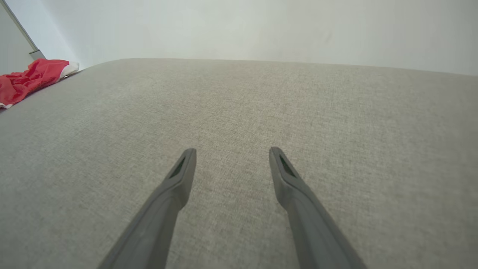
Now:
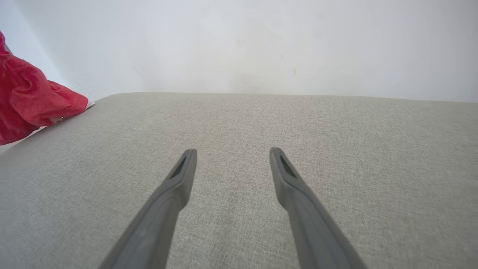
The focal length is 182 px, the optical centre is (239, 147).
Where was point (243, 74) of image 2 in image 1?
[263, 39]
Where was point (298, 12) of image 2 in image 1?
out of view
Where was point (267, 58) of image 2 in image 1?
[296, 16]
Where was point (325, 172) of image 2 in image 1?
[409, 192]
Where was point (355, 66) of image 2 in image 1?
[416, 30]
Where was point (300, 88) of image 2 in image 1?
[336, 59]
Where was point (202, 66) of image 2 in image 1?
[213, 28]
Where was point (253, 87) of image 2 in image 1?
[275, 56]
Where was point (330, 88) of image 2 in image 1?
[376, 60]
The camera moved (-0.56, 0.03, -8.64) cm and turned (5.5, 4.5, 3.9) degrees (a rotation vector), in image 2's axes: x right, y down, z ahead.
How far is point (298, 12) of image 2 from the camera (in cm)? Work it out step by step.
Match in image 1: out of view, so can't triangulate
Depth ≈ 40.1 cm
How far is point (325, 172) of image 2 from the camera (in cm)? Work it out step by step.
Match in image 1: (409, 192)
Lens distortion: too large to triangulate
Depth ≈ 17.6 cm
